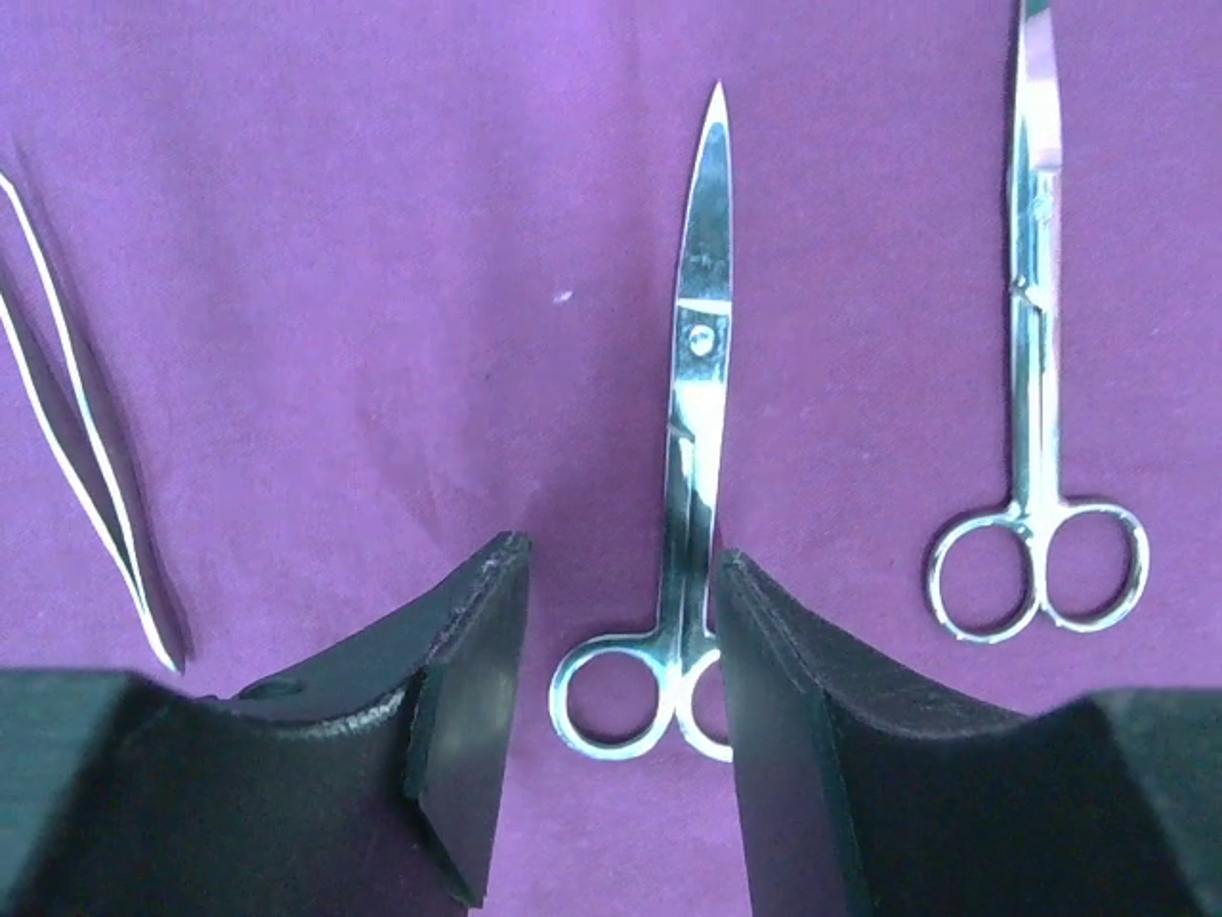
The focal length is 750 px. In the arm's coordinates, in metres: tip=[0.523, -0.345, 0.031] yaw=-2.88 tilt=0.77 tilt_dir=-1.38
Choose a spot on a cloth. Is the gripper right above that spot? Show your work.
Cloth: at (367, 237)
Where the gripper would land: (618, 553)
Error right in the image ≈ -0.049 m
Error up in the image ≈ 0.061 m
Image right, in the arm's axes = (cos(yaw), sin(yaw)) = (cos(-2.88), sin(-2.88)) = (-0.966, -0.259)
Image up, in the arm's axes = (-sin(yaw), cos(yaw)) = (0.259, -0.966)
Move = error right · image right + error up · image up = -0.049 · (-0.966, -0.259) + 0.061 · (0.259, -0.966) = (0.063, -0.046) m
Target = tip + move = (0.523, -0.345) + (0.063, -0.046) = (0.586, -0.391) m
Distance to move = √(0.063² + (-0.046)²) = 0.078 m
Lined up (within 0.02 m)? 0.078 ≥ 0.02, so no
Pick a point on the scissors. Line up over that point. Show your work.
Scissors: at (676, 650)
Where the gripper would land: (618, 553)
Error right in the image ≈ 0.013 m
Error up in the image ≈ -0.020 m
Image right, in the arm's axes = (cos(yaw), sin(yaw)) = (cos(-2.88), sin(-2.88)) = (-0.966, -0.259)
Image up, in the arm's axes = (-sin(yaw), cos(yaw)) = (0.259, -0.966)
Move = error right · image right + error up · image up = 0.013 · (-0.966, -0.259) + (-0.020) · (0.259, -0.966) = (-0.018, 0.016) m
Target = tip + move = (0.523, -0.345) + (-0.018, 0.016) = (0.505, -0.329) m
Distance to move = √((-0.018)² + 0.016²) = 0.024 m
Lined up before moving (within 0.02 m)? 0.024 ≥ 0.02, so no
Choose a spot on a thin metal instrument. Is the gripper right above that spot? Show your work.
Thin metal instrument: at (90, 459)
Where the gripper would land: (618, 553)
Error right in the image ≈ -0.103 m
Error up in the image ≈ 0.018 m
Image right, in the arm's axes = (cos(yaw), sin(yaw)) = (cos(-2.88), sin(-2.88)) = (-0.966, -0.259)
Image up, in the arm's axes = (-sin(yaw), cos(yaw)) = (0.259, -0.966)
Move = error right · image right + error up · image up = -0.103 · (-0.966, -0.259) + 0.018 · (0.259, -0.966) = (0.104, 0.009) m
Target = tip + move = (0.523, -0.345) + (0.104, 0.009) = (0.627, -0.336) m
Distance to move = √(0.104² + 0.009²) = 0.104 m
Lined up (within 0.02 m)? 0.104 ≥ 0.02, so no
